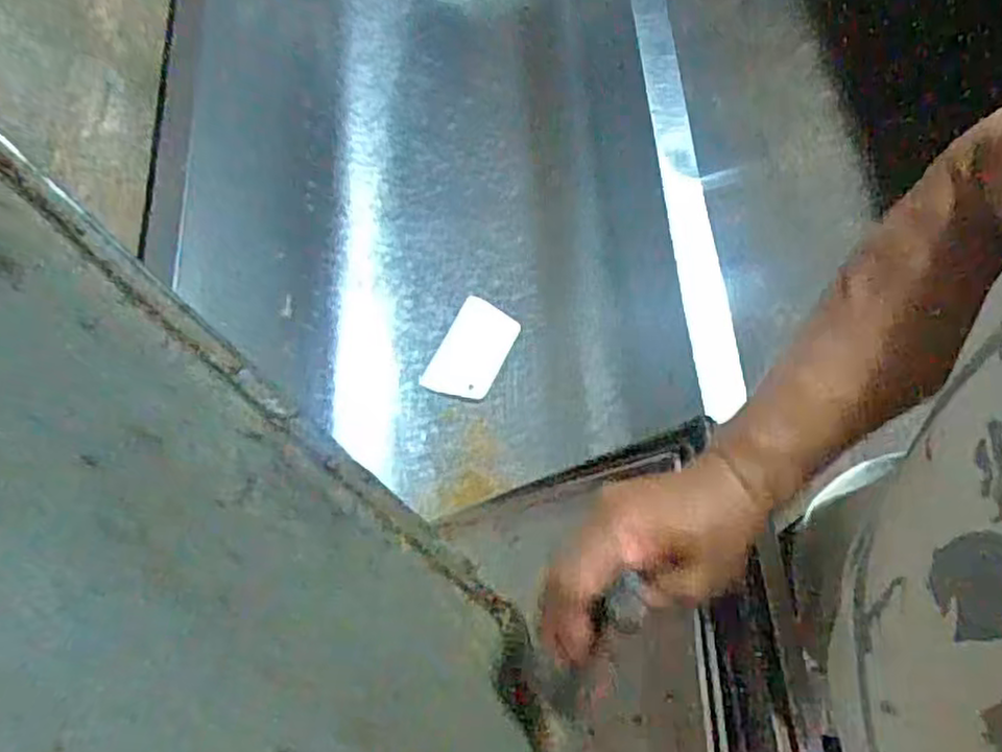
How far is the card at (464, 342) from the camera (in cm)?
93.4
